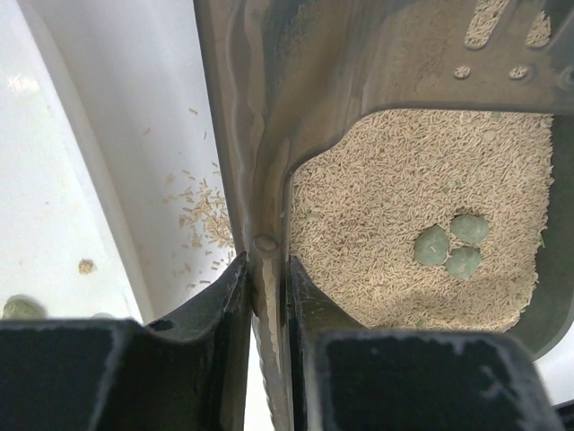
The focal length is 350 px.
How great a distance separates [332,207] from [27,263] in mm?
268

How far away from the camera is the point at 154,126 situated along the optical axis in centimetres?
27.9

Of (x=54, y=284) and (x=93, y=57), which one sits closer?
(x=93, y=57)

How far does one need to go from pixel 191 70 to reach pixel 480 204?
0.263 meters

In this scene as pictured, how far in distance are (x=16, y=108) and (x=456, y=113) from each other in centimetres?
33.7

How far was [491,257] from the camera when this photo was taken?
32.3cm

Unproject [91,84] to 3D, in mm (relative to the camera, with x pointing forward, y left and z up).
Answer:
(264, 147, 101)

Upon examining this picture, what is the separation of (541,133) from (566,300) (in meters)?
0.156

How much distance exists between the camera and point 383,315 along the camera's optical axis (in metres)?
0.330

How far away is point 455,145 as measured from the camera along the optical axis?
0.934 feet

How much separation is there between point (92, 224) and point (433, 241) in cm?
29.4

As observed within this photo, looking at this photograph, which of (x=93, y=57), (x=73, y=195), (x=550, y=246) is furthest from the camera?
(x=550, y=246)

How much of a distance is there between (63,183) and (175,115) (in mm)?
108

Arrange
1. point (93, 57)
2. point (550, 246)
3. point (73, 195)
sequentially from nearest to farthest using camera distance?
point (93, 57)
point (73, 195)
point (550, 246)

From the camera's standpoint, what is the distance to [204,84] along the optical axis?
0.897 ft

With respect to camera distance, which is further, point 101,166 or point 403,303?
point 403,303

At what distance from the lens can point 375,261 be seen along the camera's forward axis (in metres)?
0.315

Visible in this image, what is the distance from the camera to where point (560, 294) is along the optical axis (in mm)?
324

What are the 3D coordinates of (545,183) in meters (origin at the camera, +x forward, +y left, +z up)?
(0.302, -0.226, 0.030)

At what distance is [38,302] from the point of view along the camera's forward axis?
31.2 cm

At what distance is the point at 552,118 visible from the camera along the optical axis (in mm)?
278

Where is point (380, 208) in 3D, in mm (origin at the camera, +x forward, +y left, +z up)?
(304, -82, 8)

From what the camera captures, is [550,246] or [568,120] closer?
[568,120]
